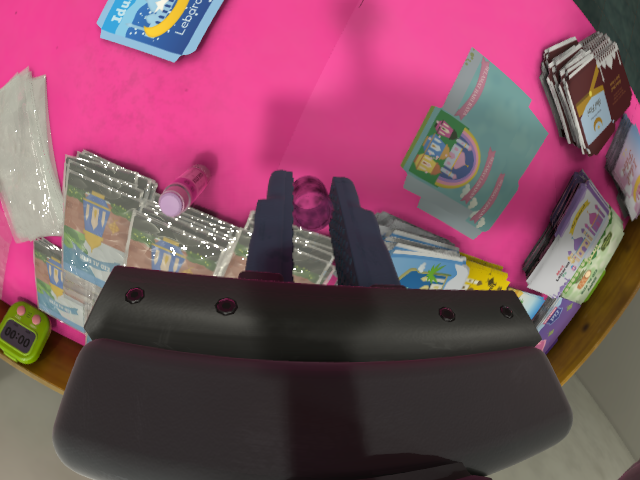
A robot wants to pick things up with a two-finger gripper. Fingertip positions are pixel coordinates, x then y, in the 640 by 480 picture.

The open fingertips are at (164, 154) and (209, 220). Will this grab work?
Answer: Yes

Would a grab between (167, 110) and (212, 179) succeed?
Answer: No

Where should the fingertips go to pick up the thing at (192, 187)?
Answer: [[166, 166], [206, 210]]

